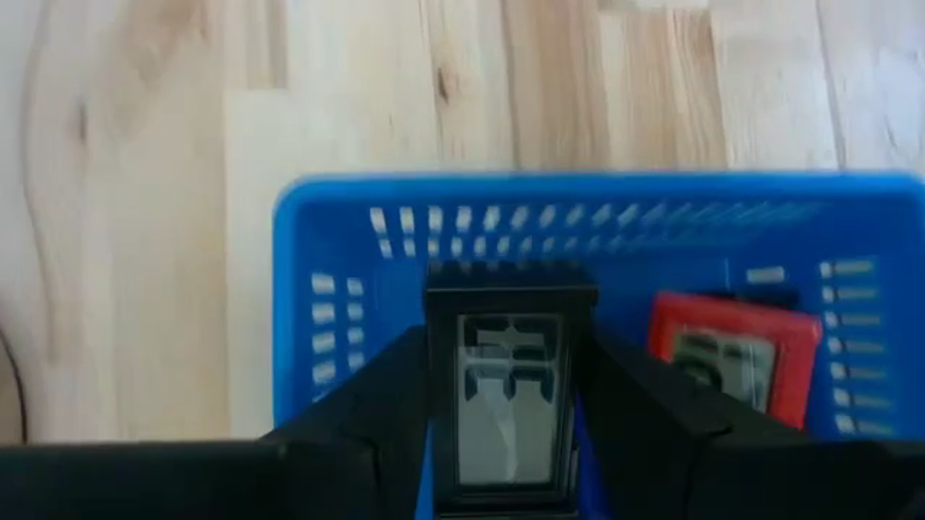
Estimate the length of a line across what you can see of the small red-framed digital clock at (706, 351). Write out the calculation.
Actual size: about 3.7 cm
Opposite edges: (649, 340), (812, 373)
Size in pixels = sqrt((812 - 649)^2 + (373 - 340)^2) = 166 px
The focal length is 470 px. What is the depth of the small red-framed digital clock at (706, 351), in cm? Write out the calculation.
Distance from the camera = focal length * actual size / size in pixels = 470 * 3.7 / 166 = 10.5 cm
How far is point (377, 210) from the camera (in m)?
0.11
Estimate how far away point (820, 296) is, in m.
0.13
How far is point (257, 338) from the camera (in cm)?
14.9
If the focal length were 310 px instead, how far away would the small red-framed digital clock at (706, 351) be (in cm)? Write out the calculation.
Distance from the camera = focal length * actual size / size in pixels = 310 * 3.7 / 166 = 6.9 cm
